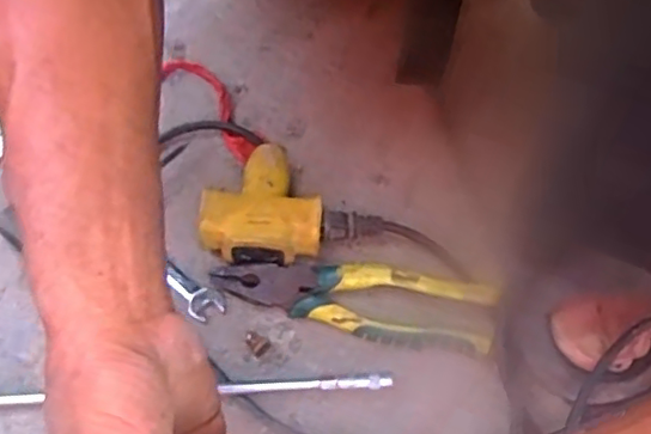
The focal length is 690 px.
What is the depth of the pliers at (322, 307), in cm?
46.9
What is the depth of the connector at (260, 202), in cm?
48.6
